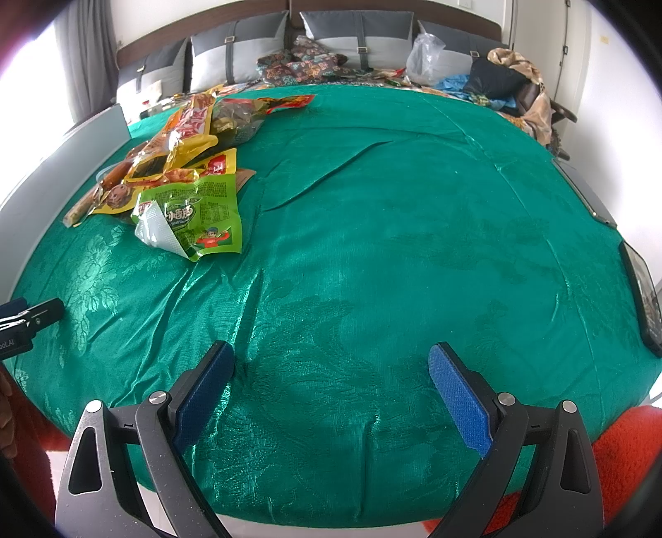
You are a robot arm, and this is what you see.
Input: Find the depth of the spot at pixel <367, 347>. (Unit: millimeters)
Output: 118 mm.
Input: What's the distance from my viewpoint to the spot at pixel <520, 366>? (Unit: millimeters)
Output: 104 mm.
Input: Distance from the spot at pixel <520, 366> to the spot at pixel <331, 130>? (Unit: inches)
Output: 12.1 in.
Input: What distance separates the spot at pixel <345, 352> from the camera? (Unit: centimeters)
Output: 11.7 cm.
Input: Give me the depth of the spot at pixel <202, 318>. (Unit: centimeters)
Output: 12.8 cm.
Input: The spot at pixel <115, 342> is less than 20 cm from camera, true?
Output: Yep.
